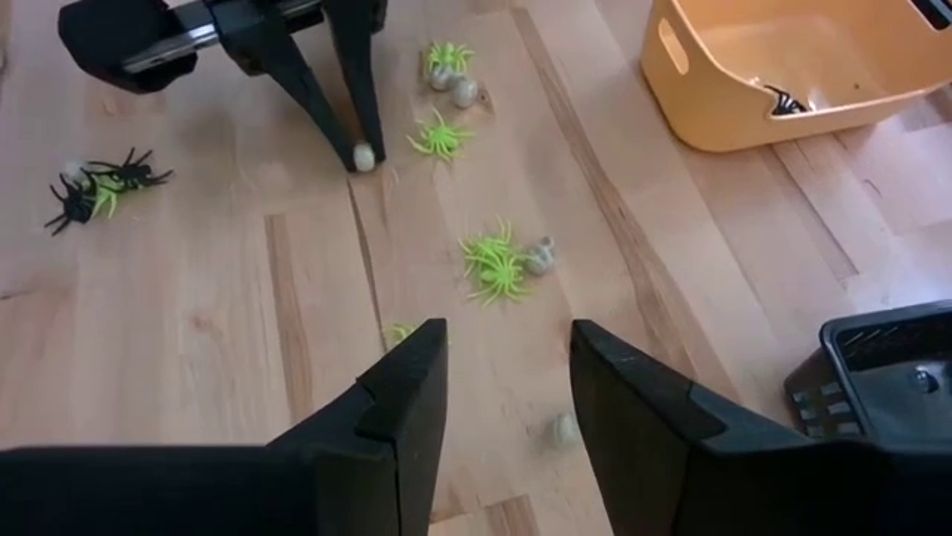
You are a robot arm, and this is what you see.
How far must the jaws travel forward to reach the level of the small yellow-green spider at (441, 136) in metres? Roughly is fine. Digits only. 0.17
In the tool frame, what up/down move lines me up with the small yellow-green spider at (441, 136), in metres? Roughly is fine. 0.03 up
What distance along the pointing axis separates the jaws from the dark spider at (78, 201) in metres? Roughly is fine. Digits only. 0.13
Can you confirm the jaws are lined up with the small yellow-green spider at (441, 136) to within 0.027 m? No.
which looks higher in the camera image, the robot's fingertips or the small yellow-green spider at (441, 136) The small yellow-green spider at (441, 136).
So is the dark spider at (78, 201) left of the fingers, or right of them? left
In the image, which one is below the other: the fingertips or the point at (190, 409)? The point at (190, 409).
